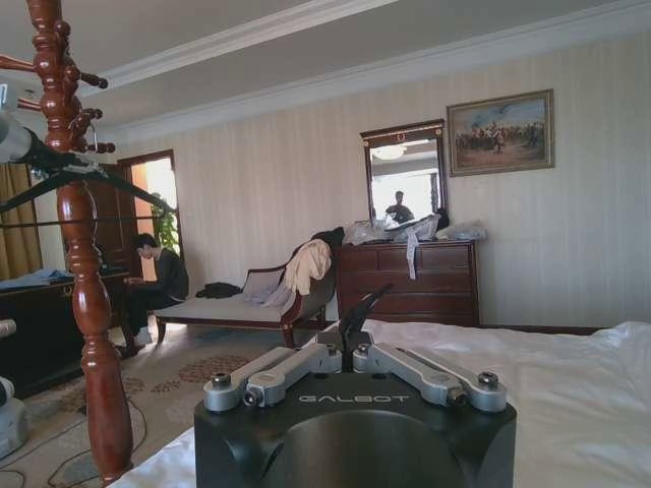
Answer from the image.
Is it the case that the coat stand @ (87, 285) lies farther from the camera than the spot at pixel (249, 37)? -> No
